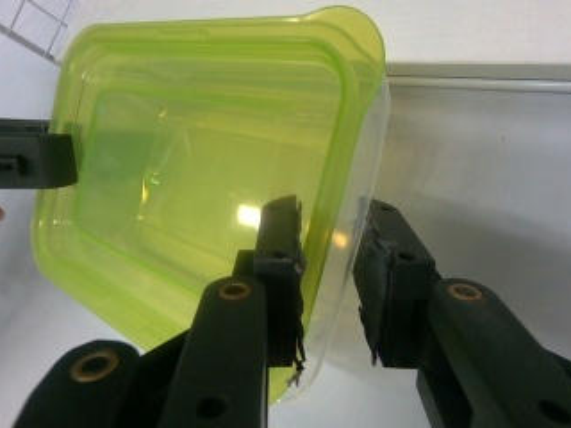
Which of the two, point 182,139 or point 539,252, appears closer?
point 539,252

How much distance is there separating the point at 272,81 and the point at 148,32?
0.169 feet

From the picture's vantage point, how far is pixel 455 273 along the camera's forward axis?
0.432 ft

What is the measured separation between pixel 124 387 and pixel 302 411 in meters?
0.109

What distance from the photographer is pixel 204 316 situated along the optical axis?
2.47 inches

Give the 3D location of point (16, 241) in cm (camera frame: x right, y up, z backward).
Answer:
(-19.1, -2.0, -27.6)

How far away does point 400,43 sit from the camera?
15.1cm

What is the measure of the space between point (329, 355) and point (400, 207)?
6.2 cm

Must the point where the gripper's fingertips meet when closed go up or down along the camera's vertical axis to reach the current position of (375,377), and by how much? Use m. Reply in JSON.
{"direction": "down", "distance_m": 0.051}

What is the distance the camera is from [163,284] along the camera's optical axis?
17.1 cm

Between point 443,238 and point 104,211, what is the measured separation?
15.1cm

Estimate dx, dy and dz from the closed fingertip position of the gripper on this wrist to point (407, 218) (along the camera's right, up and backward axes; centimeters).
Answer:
(3.6, 0.5, -3.3)

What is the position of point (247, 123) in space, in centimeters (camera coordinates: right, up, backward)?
(-1.5, 3.6, -15.4)

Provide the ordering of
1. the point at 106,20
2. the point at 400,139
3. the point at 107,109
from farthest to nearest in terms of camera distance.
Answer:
the point at 106,20 → the point at 107,109 → the point at 400,139

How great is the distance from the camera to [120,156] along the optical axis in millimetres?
181

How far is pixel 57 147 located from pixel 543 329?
19.1cm

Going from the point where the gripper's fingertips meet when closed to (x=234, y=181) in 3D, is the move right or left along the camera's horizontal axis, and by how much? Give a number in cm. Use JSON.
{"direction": "left", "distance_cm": 3.1}

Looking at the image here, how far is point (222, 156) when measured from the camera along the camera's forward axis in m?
0.165

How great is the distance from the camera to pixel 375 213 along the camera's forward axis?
95mm

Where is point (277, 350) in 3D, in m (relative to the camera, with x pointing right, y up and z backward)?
(-0.002, -0.028, -0.079)

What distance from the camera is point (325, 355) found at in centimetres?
14.5

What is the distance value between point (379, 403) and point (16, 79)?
0.396 metres

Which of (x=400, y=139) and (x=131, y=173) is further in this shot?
(x=131, y=173)

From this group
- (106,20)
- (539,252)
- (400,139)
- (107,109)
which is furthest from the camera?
(106,20)

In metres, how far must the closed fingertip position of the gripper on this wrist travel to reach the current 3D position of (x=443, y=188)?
0.058

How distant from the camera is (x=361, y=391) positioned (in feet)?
0.447

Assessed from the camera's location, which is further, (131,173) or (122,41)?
(131,173)
